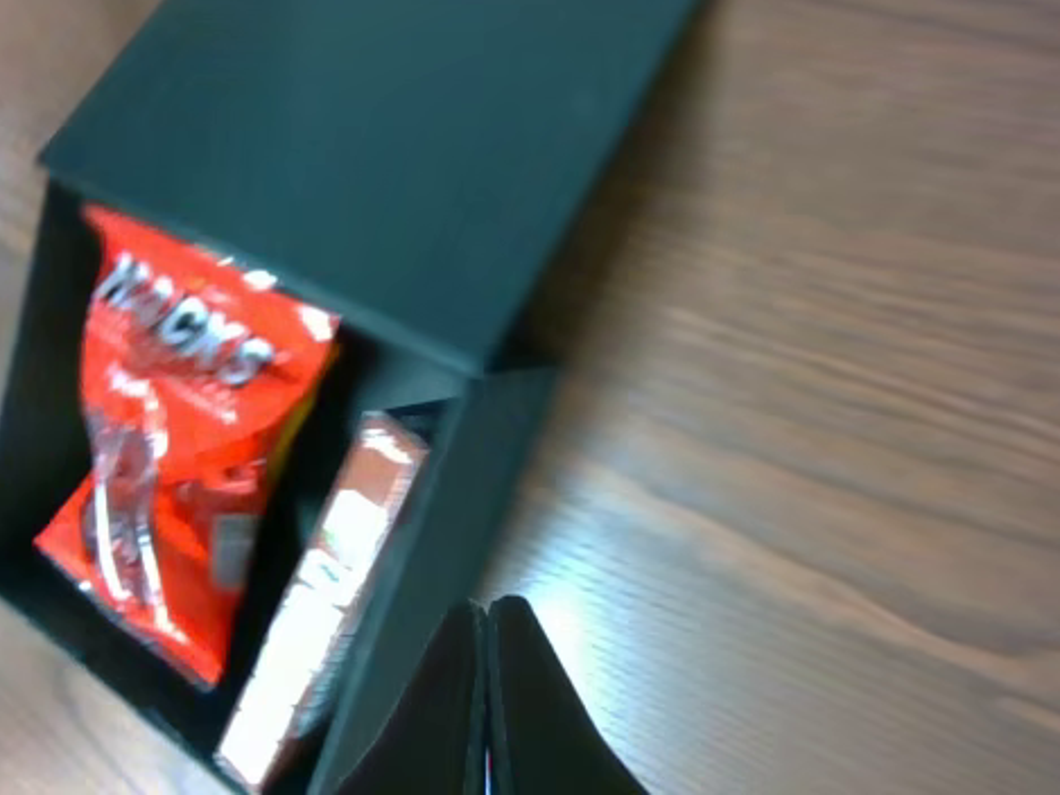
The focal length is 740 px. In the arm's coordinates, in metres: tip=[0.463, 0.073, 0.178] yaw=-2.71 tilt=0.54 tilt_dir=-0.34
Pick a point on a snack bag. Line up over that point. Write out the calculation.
Snack bag: at (204, 346)
Where the gripper would land: (682, 451)
Offset right in the image: about -0.159 m
Offset up in the image: about 0.037 m
Image right, in the arm's axes = (cos(yaw), sin(yaw)) = (cos(-2.71), sin(-2.71)) = (-0.908, -0.418)
Image up, in the arm's axes = (-sin(yaw), cos(yaw)) = (0.418, -0.908)
Move = offset right * image right + offset up * image up = -0.159 * (-0.908, -0.418) + 0.037 * (0.418, -0.908) = (0.160, 0.033) m
Target = tip + move = (0.463, 0.073) + (0.160, 0.033) = (0.623, 0.106) m
Distance to move = sqrt(0.160^2 + 0.033^2) = 0.163 m
Lined up already (within 0.02 m)? 0.163 >= 0.02, so no
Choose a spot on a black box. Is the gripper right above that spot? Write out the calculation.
Black box: at (360, 132)
Where the gripper would land: (682, 451)
Offset right in the image: about -0.099 m
Offset up in the image: about 0.110 m
Image right, in the arm's axes = (cos(yaw), sin(yaw)) = (cos(-2.71), sin(-2.71)) = (-0.908, -0.418)
Image up, in the arm's axes = (-sin(yaw), cos(yaw)) = (0.418, -0.908)
Move = offset right * image right + offset up * image up = -0.099 * (-0.908, -0.418) + 0.110 * (0.418, -0.908) = (0.136, -0.058) m
Target = tip + move = (0.463, 0.073) + (0.136, -0.058) = (0.599, 0.015) m
Distance to move = sqrt(0.136^2 + (-0.058)^2) = 0.148 m
Lined up (within 0.02 m)? 0.148 >= 0.02, so no
